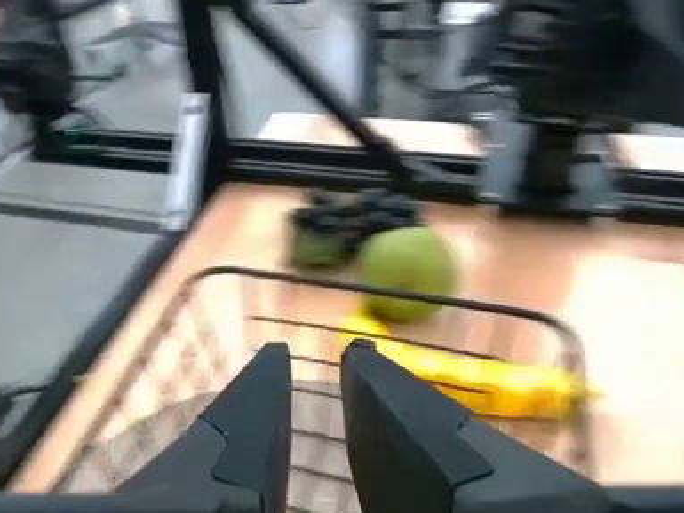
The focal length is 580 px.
The basket near <238, 307> sits 524 mm from the camera.
Relative to my fingers, the basket near <238, 307> is on my left.
